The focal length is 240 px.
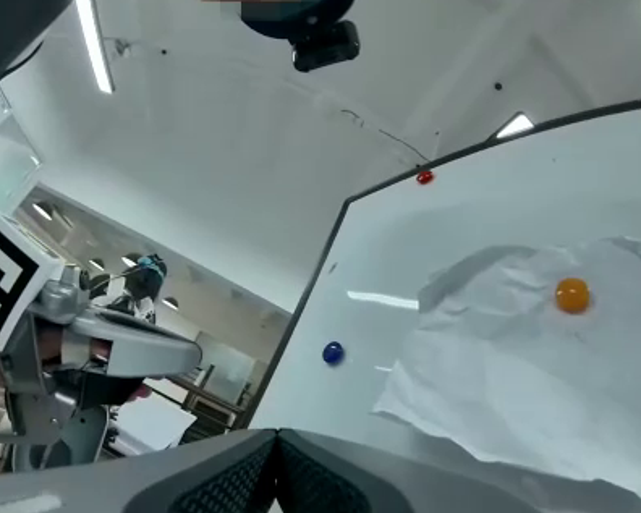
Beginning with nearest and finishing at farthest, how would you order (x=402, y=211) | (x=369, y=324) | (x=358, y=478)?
(x=358, y=478) < (x=369, y=324) < (x=402, y=211)

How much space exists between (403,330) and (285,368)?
19.3 cm

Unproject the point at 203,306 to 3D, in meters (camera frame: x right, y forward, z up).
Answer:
(-2.604, 4.947, -1.058)

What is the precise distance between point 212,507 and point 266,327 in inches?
213.75

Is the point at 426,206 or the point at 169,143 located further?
the point at 169,143

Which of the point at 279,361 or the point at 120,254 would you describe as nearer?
the point at 279,361

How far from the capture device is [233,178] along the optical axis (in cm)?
287.7

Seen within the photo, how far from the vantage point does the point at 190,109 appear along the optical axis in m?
2.433

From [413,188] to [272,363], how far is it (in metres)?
0.395

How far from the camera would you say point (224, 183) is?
290.9 centimetres

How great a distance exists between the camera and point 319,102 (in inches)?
81.31

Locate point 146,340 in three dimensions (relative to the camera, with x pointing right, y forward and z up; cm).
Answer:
(-12.0, 13.5, -5.4)

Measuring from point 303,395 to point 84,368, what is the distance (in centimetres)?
25.4

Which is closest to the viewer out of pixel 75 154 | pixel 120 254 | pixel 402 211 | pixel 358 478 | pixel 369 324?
pixel 358 478

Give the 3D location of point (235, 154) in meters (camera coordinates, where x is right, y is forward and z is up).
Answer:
(-0.945, 2.722, 1.218)

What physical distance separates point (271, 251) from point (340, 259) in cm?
264.0

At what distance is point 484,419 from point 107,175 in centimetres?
381.0

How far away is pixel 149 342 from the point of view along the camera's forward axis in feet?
0.448

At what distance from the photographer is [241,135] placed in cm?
257.5

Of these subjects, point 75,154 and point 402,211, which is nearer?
point 402,211

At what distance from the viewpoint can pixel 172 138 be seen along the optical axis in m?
2.609

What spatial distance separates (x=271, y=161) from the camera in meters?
2.728

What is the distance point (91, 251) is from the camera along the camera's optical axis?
3.773 meters
